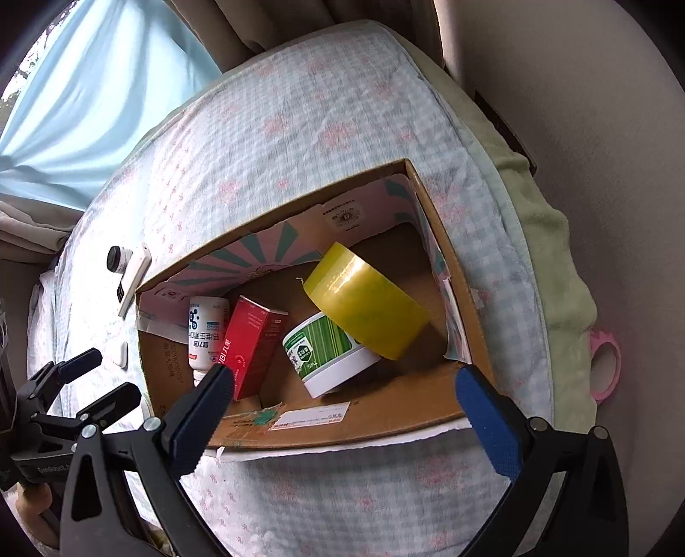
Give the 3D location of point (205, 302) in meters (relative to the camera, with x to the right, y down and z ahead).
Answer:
(-0.152, 0.010, 0.262)

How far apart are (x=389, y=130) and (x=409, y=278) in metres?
0.189

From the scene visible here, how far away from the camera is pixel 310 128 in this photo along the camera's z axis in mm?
308

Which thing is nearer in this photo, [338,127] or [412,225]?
[412,225]

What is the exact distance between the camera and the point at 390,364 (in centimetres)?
23.3

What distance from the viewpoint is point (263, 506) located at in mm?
253

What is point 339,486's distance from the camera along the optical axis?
229 millimetres

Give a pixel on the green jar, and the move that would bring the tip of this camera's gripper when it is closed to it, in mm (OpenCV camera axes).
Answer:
[330, 351], offset (-11, 7, 63)

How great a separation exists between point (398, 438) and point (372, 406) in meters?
0.041

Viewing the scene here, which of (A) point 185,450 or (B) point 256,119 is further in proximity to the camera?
(B) point 256,119

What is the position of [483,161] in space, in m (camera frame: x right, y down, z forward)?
(0.155, -0.146, 0.234)

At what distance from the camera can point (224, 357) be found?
251mm

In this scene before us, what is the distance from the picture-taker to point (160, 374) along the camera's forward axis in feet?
0.781

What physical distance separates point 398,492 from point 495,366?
0.161m

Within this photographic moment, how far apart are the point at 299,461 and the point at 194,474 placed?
21.4cm

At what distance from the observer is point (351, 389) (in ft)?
0.748

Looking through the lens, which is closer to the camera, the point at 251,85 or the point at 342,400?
the point at 342,400

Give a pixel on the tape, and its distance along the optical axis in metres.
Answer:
(368, 313), 0.159 metres

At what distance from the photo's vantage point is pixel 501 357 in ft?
0.678
